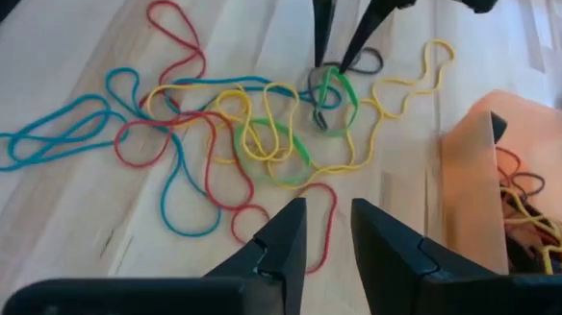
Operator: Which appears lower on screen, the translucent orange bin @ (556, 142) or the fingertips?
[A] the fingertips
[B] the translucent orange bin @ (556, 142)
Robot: [A]
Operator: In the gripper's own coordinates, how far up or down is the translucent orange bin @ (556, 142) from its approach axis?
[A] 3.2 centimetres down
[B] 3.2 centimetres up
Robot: [A]
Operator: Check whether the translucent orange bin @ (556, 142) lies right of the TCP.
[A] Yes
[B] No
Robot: [A]
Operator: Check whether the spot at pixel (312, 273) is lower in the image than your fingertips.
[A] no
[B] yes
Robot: [B]
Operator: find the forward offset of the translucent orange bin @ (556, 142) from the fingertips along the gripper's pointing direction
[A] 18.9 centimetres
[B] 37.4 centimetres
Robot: [A]
